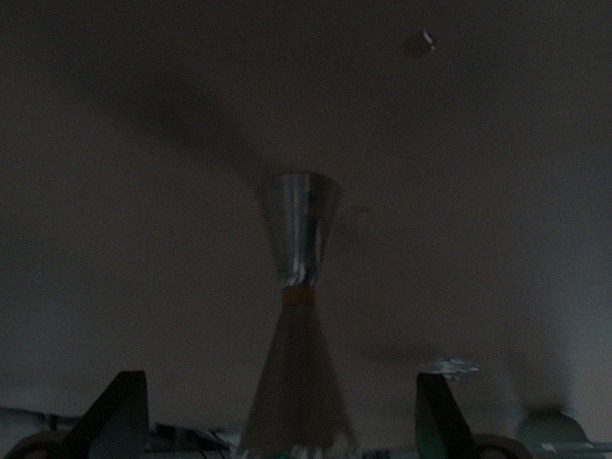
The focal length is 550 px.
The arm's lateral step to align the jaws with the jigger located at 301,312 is 0.5cm to the right.
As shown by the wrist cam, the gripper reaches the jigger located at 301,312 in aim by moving up.
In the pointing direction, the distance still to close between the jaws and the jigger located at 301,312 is 6.2cm.
